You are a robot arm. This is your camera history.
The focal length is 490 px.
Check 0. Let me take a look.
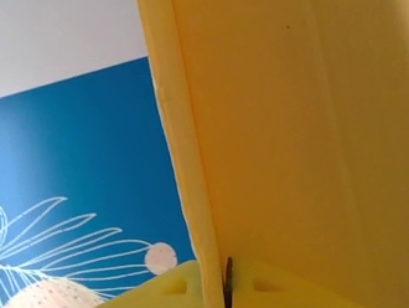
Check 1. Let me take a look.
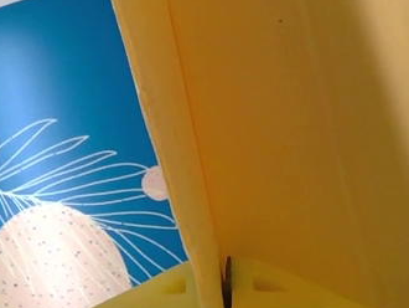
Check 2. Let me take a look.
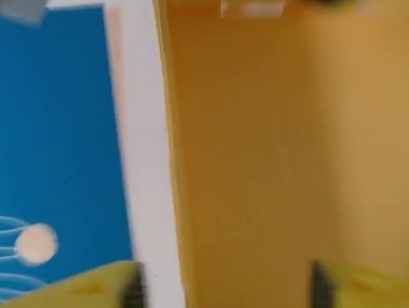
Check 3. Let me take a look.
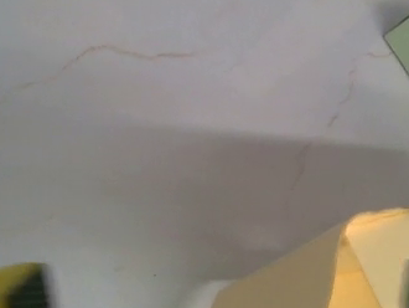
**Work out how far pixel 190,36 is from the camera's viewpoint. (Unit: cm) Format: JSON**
{"answer_cm": 33.0}

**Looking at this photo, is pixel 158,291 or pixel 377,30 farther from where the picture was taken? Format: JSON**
{"answer": "pixel 377,30"}

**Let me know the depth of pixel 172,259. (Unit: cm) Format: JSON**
{"answer_cm": 26.3}

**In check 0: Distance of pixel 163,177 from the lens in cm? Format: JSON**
{"answer_cm": 56.3}

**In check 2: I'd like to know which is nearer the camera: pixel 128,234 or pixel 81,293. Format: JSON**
{"answer": "pixel 81,293"}

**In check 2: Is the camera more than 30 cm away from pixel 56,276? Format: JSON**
{"answer": true}

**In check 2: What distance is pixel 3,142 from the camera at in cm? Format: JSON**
{"answer_cm": 47.4}

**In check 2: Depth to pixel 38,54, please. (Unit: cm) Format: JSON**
{"answer_cm": 48.3}

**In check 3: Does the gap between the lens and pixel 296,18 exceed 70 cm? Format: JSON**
{"answer": false}

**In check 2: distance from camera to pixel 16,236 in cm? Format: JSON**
{"answer_cm": 47.0}

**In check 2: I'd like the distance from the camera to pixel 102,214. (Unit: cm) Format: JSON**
{"answer_cm": 48.0}

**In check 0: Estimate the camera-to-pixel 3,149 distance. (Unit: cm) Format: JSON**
{"answer_cm": 58.4}

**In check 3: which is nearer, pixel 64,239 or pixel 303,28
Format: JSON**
{"answer": "pixel 64,239"}

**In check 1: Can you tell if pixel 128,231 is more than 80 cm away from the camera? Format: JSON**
{"answer": false}

